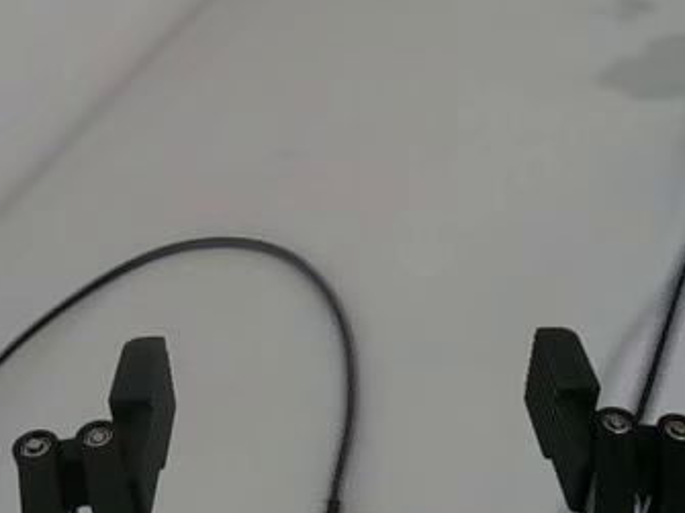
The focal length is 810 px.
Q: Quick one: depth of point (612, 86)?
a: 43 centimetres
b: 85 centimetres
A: a
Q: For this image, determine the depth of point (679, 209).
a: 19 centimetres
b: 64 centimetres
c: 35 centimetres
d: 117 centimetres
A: c
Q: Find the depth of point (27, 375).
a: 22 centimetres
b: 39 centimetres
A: b
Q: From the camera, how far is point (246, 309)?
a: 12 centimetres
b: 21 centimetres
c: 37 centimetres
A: c
